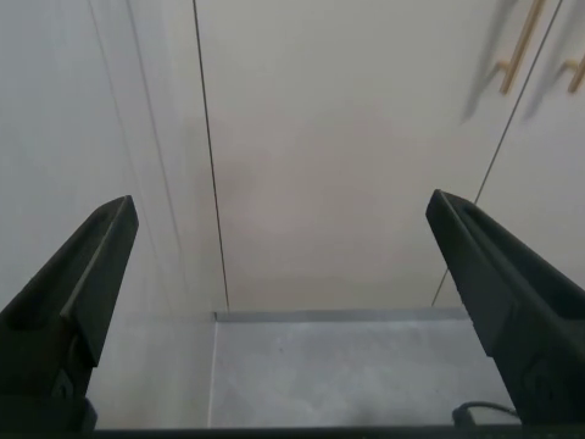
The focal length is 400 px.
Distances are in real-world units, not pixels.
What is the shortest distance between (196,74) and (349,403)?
2.074ft

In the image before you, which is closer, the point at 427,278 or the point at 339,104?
the point at 339,104

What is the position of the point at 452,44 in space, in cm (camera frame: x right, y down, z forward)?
(17.4, -19.1, 45.1)

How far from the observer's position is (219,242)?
655 mm

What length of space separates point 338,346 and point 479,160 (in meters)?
0.461

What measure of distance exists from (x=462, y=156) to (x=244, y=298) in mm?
442

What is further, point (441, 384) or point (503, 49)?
point (441, 384)

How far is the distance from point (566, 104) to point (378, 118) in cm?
23.2

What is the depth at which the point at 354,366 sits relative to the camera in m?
0.803

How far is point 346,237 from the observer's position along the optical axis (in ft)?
2.132

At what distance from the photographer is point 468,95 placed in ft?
1.622

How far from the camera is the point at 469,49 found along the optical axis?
45.8cm

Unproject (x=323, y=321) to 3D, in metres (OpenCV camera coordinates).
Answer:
(0.064, 0.217, 0.854)

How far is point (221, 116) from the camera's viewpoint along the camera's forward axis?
1.630ft

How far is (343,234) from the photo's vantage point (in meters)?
0.647

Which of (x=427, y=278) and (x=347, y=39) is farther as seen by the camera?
(x=427, y=278)

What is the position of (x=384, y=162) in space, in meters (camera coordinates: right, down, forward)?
(0.122, -0.077, 0.550)

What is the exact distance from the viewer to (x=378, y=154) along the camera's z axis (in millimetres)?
540

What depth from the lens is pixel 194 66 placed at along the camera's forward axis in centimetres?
45.3

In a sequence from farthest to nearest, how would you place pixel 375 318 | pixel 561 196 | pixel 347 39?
1. pixel 375 318
2. pixel 561 196
3. pixel 347 39

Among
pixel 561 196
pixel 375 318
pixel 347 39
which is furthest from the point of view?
pixel 375 318

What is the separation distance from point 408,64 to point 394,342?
579 mm

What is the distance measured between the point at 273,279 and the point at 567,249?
494 mm
